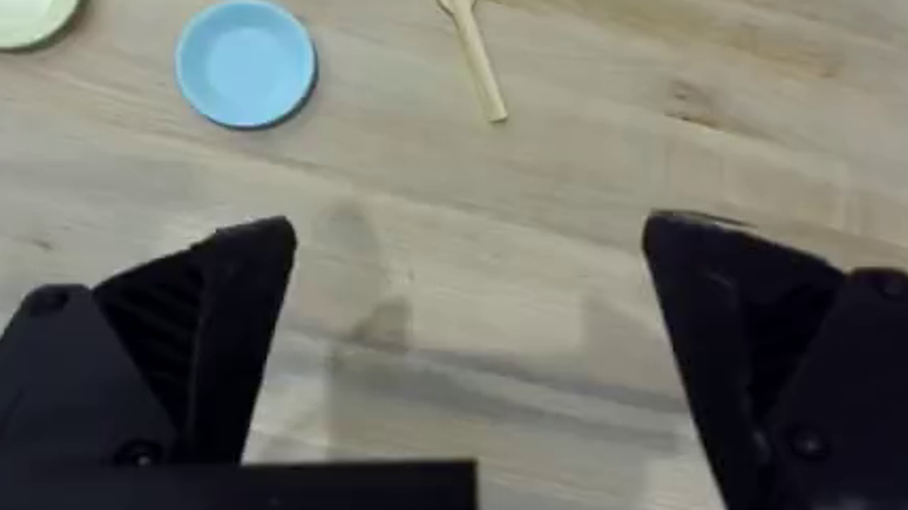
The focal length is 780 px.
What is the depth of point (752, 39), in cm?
51.1
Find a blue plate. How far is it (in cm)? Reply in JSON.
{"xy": [244, 51], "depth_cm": 45.8}
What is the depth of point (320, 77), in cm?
46.6
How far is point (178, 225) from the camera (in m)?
0.436
